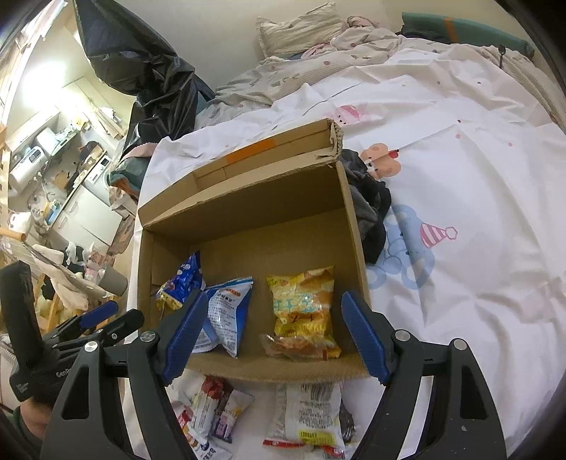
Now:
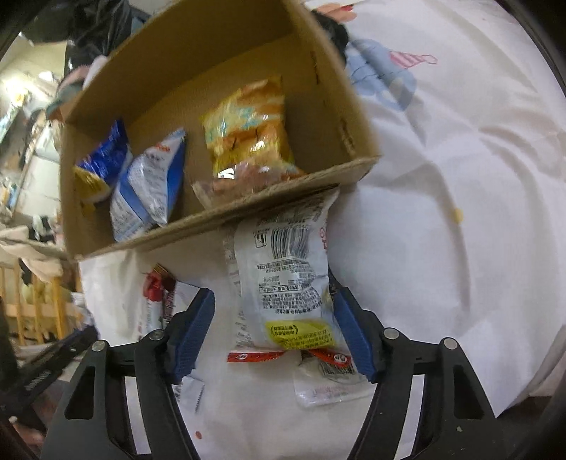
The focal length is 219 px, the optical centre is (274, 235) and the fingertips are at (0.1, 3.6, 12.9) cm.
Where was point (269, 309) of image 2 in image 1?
[302, 423]
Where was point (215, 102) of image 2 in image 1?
[282, 269]
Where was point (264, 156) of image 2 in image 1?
[313, 335]
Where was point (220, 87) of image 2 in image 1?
[285, 249]
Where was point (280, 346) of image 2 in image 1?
[303, 442]
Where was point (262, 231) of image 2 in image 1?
[306, 384]
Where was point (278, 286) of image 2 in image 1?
[310, 413]
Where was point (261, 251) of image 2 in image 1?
[303, 394]
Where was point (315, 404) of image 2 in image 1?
out of view
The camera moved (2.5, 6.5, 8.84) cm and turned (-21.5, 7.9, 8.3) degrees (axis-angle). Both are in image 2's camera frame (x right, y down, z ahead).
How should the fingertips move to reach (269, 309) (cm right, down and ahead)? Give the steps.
Same point in image 1: (302, 423)
Lens distortion: too large to triangulate
Depth: about 11.3 cm
Right of the camera: about -0.3 cm
Down from the camera: about 4.0 cm
Offset = (right, down, depth) - fingertips = (-0.3, 4.0, 11.3) - (0.1, 3.6, 12.9) = (-0.4, 0.4, -1.6) cm
Is that point where the fingertips would close? yes
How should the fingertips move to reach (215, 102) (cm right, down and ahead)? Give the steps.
Same point in image 1: (282, 269)
Lens distortion: too large to triangulate
Depth: about 18.6 cm
Right of the camera: about -5.9 cm
Down from the camera: about -13.4 cm
Offset = (right, down, depth) - fingertips = (-5.9, -13.4, 18.6) - (0.1, 3.6, 12.9) = (-6.0, -17.0, 5.7) cm
Is that point where the fingertips would close? no
